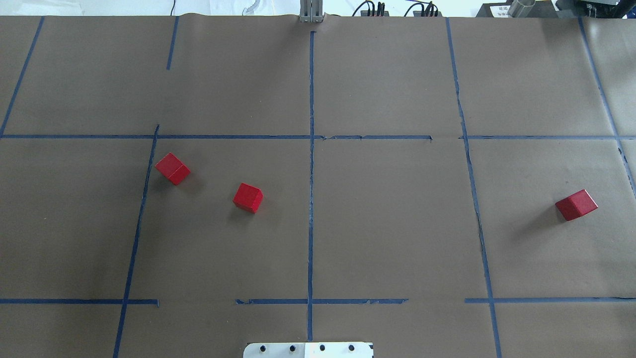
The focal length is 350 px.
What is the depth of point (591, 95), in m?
0.946
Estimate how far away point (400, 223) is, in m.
0.820
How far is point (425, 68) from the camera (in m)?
0.979
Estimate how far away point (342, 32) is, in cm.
102.4
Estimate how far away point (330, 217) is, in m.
0.827
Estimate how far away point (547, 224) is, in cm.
82.4
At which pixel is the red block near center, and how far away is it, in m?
(248, 197), 0.788 m
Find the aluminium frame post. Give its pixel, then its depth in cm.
(310, 11), 98.9 cm
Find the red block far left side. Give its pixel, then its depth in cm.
(176, 171), 80.7 cm
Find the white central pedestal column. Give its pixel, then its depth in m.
(266, 349), 0.711 m
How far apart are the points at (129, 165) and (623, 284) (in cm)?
118.6
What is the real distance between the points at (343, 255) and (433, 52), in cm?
63.2
